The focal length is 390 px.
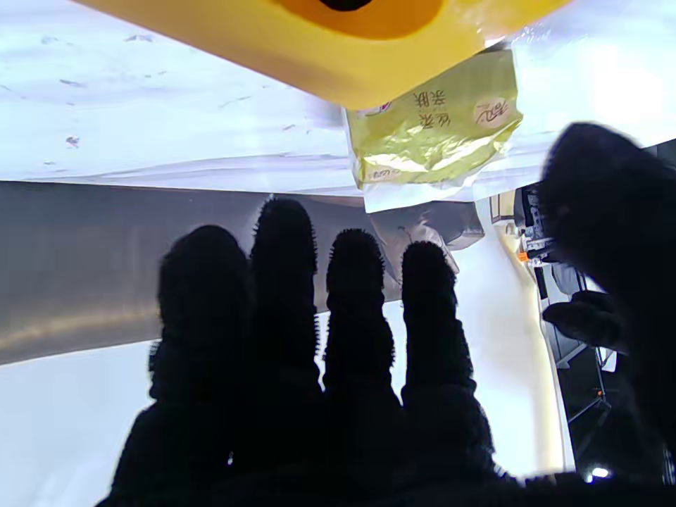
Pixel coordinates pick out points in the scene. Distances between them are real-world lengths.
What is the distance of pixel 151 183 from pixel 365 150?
0.304m

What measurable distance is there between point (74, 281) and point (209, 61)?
0.981 feet

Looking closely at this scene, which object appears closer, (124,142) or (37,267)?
(124,142)

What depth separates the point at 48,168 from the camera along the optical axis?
0.377 metres

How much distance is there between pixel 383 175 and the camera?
305 mm

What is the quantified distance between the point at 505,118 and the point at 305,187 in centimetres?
35.6

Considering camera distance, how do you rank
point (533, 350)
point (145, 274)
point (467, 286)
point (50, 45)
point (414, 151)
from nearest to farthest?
point (50, 45) → point (414, 151) → point (145, 274) → point (467, 286) → point (533, 350)

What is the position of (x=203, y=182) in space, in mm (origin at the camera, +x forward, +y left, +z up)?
(489, 170, 89)

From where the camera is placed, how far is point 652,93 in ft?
1.403

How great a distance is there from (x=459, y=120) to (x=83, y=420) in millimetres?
455

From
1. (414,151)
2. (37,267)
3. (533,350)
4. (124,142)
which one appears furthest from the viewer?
(533,350)

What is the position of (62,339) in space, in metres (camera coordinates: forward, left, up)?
(0.398, 0.284, -0.088)

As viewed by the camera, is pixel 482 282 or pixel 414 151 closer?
pixel 414 151

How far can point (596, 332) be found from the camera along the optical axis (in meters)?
0.218

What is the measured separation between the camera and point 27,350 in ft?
1.245

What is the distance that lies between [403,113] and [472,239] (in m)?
0.683

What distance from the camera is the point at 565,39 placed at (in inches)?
11.51

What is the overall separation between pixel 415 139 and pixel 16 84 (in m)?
0.267

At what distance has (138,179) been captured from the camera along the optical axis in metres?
0.443

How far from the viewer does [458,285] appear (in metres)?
0.879

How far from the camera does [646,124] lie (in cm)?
53.7

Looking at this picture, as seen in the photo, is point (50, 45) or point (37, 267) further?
point (37, 267)

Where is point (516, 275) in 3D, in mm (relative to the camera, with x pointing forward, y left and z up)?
(1008, -473, -59)
